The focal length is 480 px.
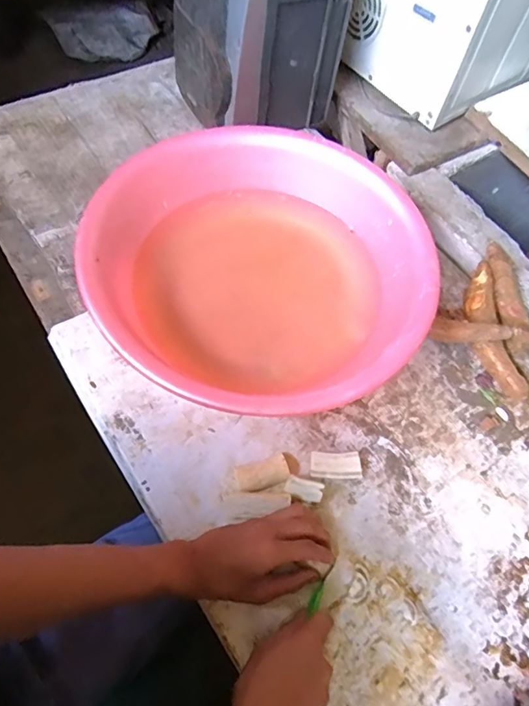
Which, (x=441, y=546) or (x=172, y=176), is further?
(x=172, y=176)

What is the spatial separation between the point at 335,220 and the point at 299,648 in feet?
1.73

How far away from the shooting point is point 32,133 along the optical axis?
0.79 m

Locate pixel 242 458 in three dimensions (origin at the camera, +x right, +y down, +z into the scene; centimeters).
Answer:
(-2.5, 12.2, 55.9)

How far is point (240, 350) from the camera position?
0.62 meters

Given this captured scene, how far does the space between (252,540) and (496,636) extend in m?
0.28

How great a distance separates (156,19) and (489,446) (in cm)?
213.3

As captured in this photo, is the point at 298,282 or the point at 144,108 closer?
the point at 298,282

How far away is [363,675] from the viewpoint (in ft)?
1.55

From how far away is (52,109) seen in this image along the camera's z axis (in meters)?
0.82

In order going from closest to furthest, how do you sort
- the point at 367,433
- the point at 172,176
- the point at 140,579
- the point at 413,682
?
the point at 140,579
the point at 413,682
the point at 367,433
the point at 172,176

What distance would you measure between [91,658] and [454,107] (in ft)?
2.98

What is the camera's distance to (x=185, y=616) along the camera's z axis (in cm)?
55.9

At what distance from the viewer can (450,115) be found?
0.83m

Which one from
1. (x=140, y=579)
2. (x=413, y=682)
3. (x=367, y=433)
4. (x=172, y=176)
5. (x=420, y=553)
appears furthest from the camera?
(x=172, y=176)

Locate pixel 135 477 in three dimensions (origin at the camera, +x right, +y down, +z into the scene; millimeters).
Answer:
(-145, 139, 543)

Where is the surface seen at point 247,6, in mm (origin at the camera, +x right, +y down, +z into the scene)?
(-22, -461, 637)

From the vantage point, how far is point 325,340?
618 mm

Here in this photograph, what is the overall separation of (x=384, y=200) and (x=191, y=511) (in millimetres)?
464

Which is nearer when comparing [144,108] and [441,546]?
[441,546]

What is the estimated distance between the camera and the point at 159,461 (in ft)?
1.80

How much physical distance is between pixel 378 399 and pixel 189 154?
1.353 ft

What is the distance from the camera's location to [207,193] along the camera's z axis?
69.3cm
